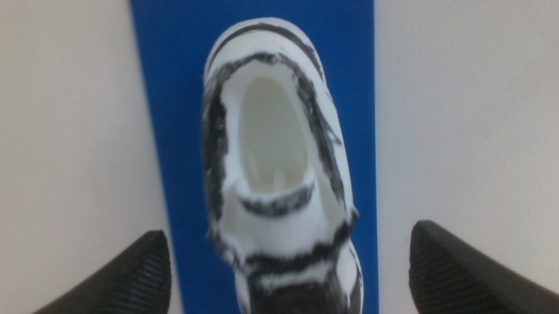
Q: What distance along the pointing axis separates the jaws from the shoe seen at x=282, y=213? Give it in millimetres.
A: About 6 millimetres
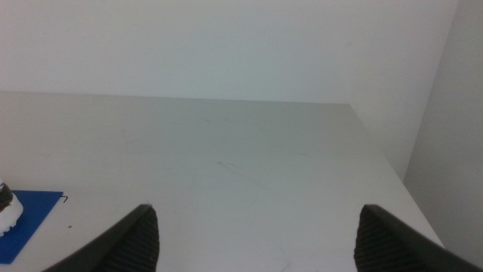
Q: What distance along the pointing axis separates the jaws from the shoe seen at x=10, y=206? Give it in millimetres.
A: About 179 millimetres
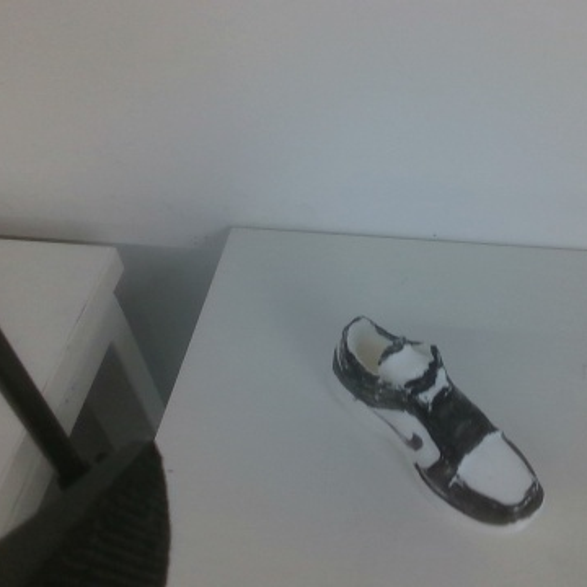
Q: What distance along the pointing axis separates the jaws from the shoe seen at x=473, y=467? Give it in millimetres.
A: About 269 millimetres
